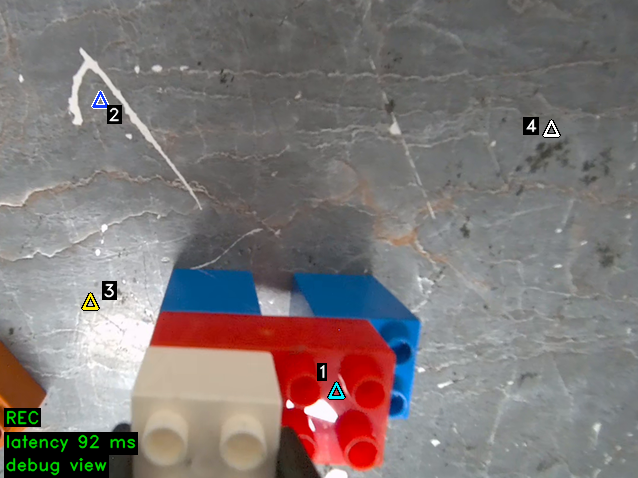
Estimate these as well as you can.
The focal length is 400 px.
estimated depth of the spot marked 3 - 13.9 centimetres.
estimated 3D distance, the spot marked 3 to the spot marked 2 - 7.2 centimetres.
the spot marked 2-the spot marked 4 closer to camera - The spot marked 2.
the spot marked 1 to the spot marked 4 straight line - 11.9 centimetres.
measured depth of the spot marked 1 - 11.5 centimetres.
